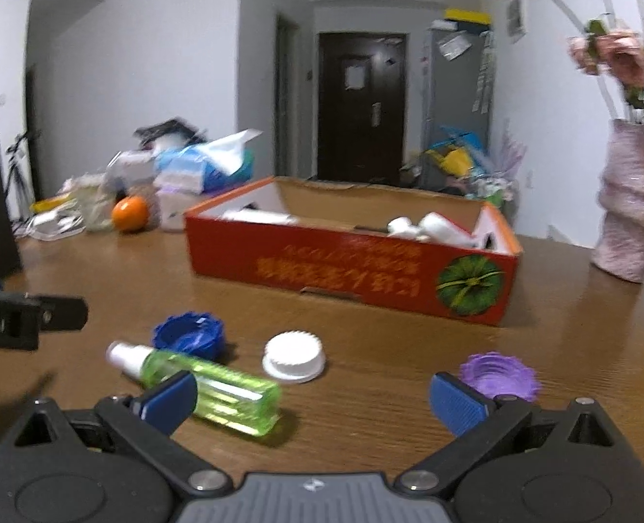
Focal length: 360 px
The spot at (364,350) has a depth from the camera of twenty-seven centimetres.
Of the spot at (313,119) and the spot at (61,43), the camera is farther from the spot at (313,119).
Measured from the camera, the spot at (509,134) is two hundred two centimetres away.
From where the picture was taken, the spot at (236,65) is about two hundred forty-five centimetres away.
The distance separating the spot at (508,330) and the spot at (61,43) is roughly four hundred forty-seven centimetres.
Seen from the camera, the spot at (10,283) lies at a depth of thirty-six centimetres.
